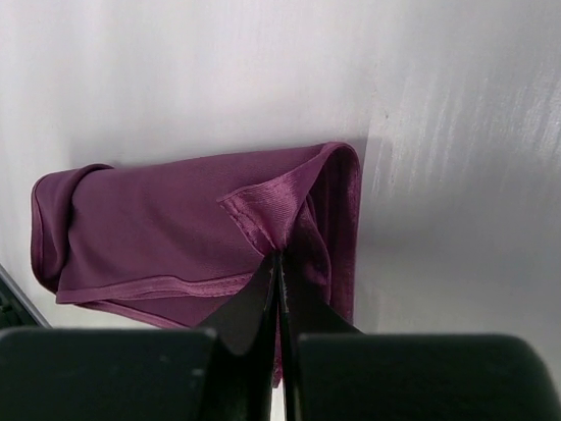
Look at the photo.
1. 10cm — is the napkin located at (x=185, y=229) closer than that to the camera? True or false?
False
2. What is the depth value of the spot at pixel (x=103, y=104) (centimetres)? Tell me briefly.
Maybe 25.3cm.
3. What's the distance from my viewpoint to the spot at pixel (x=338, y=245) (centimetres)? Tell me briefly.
That's 14.5cm.
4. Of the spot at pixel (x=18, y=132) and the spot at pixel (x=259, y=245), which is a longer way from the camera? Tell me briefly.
The spot at pixel (x=18, y=132) lies farther out.
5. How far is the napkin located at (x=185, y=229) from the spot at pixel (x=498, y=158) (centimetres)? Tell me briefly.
Roughly 13.0cm in a straight line.
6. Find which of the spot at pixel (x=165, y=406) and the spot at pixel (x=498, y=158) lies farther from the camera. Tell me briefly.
The spot at pixel (x=498, y=158).
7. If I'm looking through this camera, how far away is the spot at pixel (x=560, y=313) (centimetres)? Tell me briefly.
Around 10.4cm.
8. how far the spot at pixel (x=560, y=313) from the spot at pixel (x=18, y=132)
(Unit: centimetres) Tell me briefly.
Close to 43.3cm.
